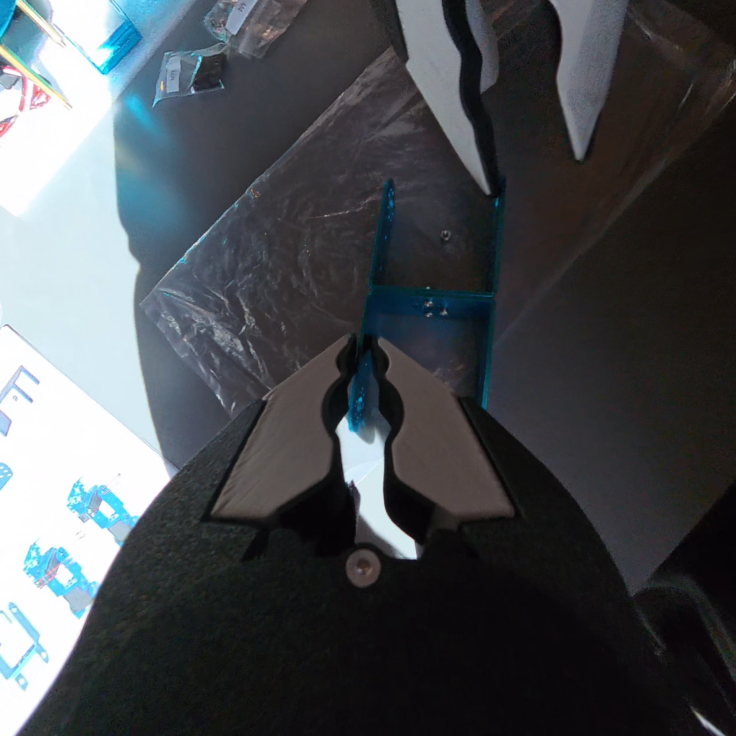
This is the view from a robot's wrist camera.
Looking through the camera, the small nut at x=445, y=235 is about 165 millimetres away.
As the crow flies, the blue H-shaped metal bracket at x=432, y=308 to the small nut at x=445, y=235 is 45 millimetres.
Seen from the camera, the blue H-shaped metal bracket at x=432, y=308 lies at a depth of 150 millimetres.
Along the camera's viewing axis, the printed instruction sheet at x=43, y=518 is 179 millimetres out.
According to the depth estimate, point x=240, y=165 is 202 millimetres from the camera.
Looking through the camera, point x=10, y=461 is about 191 millimetres away.
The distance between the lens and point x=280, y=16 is 218 millimetres.
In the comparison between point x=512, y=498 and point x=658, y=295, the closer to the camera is point x=512, y=498.
